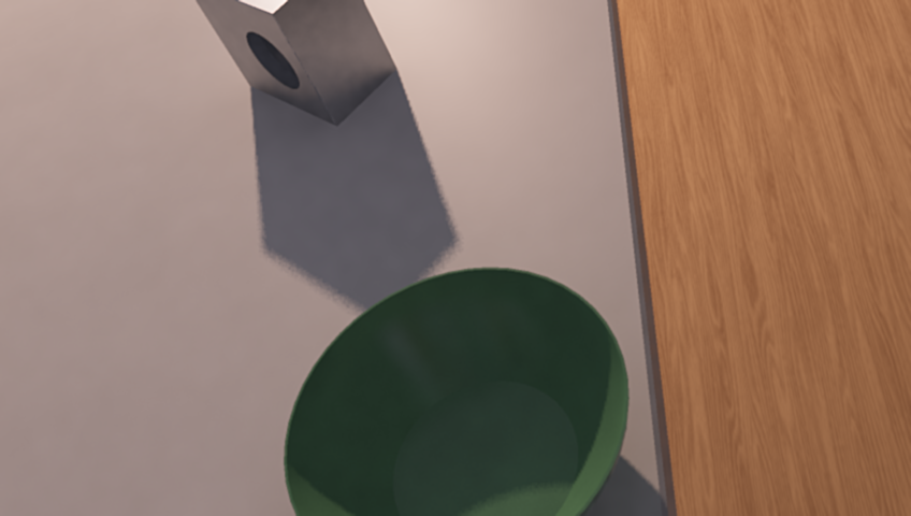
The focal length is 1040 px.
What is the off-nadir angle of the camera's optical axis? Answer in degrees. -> 44
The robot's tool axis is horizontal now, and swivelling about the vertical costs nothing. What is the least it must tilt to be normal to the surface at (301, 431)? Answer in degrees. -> 20
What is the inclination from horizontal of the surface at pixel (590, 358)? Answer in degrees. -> 56
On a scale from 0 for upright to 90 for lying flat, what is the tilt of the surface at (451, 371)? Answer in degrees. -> 43
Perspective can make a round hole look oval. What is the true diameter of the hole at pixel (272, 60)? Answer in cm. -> 3.9
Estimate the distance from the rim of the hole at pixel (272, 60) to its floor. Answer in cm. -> 0.8
